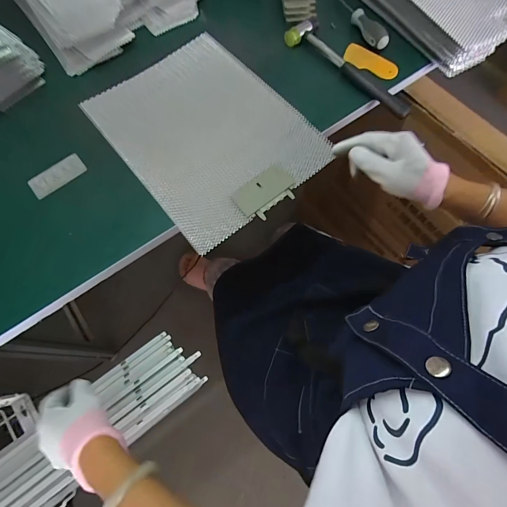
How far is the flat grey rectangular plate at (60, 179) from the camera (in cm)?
45.9
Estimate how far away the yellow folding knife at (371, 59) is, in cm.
52.1
